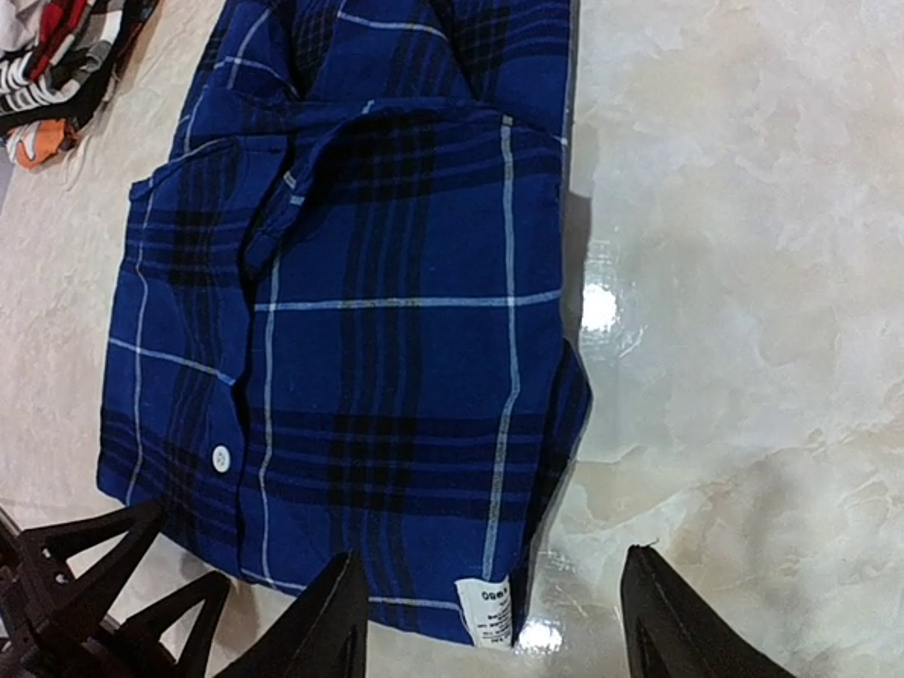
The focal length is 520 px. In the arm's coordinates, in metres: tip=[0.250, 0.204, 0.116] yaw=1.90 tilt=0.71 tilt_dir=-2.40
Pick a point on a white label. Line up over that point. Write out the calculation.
White label: at (486, 611)
Spot straight below the gripper: (583, 497)
Error right in the image ≈ -0.032 m
Error up in the image ≈ -0.041 m
Image right, in the arm's axes = (cos(yaw), sin(yaw)) = (cos(1.90), sin(1.90)) = (-0.323, 0.946)
Image up, in the arm's axes = (-sin(yaw), cos(yaw)) = (-0.946, -0.323)
Move = error right × image right + error up × image up = -0.032 × (-0.323, 0.946) + (-0.041) × (-0.946, -0.323) = (0.049, -0.017) m
Goal = tip + move = (0.250, 0.204) + (0.049, -0.017) = (0.299, 0.187) m
Distance to move = √(0.049² + (-0.017)²) = 0.052 m
Lined up already (within 0.02 m)? 0.052 ≥ 0.02, so no
